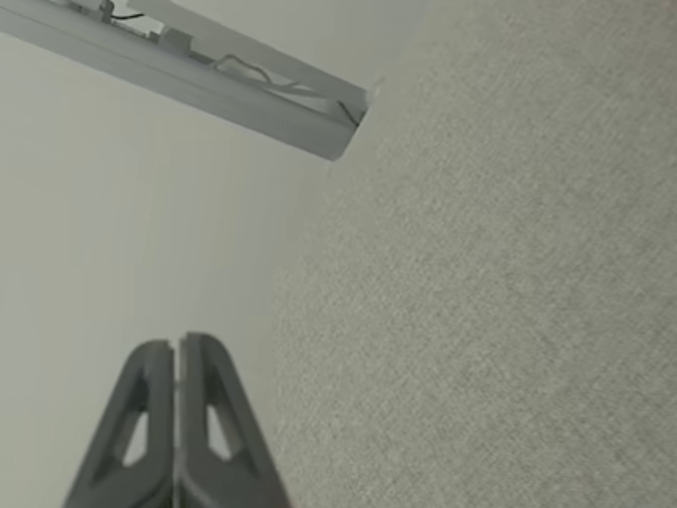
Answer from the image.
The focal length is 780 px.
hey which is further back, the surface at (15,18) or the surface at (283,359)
surface at (15,18)

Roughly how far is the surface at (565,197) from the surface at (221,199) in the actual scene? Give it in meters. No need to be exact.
0.51

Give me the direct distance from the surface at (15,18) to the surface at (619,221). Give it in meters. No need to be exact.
0.54

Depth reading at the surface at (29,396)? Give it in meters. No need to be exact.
0.76

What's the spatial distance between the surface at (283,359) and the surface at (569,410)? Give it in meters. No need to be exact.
0.18

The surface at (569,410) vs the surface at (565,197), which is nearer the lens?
surface at (569,410)

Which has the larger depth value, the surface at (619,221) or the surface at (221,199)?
surface at (221,199)

